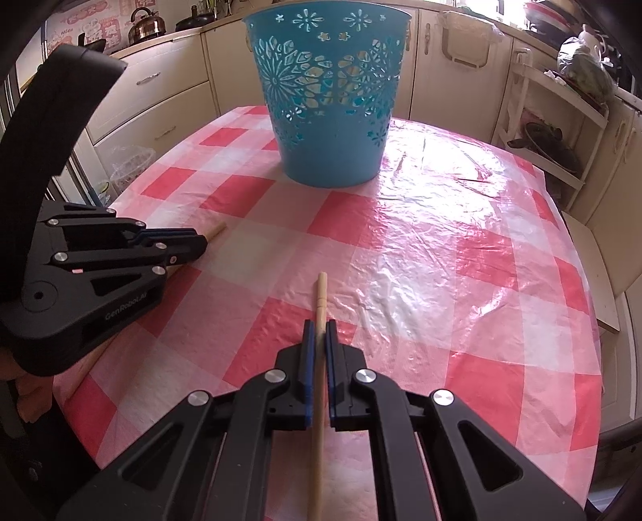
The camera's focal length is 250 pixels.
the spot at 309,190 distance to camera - 8 inches
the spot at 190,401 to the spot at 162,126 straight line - 54 inches
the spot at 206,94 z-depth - 42 inches
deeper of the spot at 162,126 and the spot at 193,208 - the spot at 162,126
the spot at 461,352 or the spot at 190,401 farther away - the spot at 461,352
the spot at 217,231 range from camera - 7 inches
